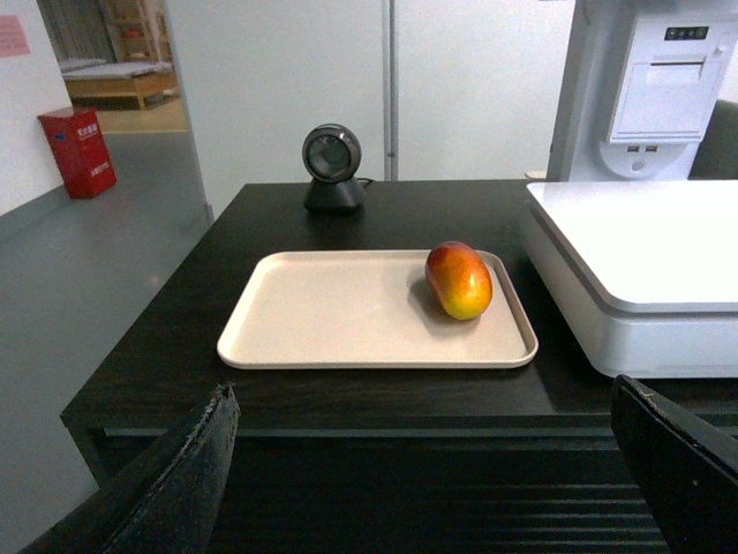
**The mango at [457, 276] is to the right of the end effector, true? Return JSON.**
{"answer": true}

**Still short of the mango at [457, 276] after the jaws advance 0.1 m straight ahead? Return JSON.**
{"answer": true}

